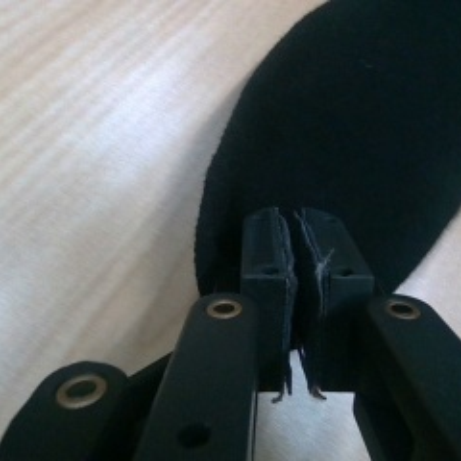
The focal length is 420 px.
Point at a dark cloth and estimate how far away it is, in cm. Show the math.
Position in the image: (381, 116)
Opposite edges: (269, 56), (452, 214)
Size in pixels = sqrt((452 - 269)^2 + (214 - 56)^2) = 242 px
True size ≈ 7.8 cm
Depth = focal length * true size / size in pixels = 420 * 7.8 / 242 = 13.5 cm
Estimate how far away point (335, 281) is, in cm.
7.4
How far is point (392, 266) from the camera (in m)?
0.107
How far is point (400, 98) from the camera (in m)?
0.140
